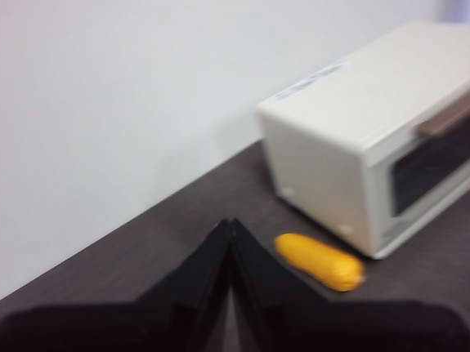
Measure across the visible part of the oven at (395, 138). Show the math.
Real size ≈ 28.1 cm
Edge pixels: (350, 54), (437, 214)
Size in pixels = sqrt((437 - 350)^2 + (214 - 54)^2) = 182 px
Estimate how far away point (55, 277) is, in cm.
67.6
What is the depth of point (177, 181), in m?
0.77
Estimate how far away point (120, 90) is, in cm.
64.6
